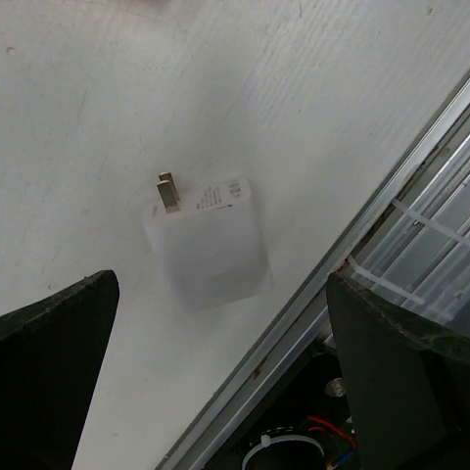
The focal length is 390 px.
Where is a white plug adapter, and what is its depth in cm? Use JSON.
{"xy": [209, 239], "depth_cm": 18.4}
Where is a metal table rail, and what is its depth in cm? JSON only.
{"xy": [424, 258], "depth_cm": 24.7}
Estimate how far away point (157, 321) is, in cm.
24.4
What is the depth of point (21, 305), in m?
0.23
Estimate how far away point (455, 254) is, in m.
0.25
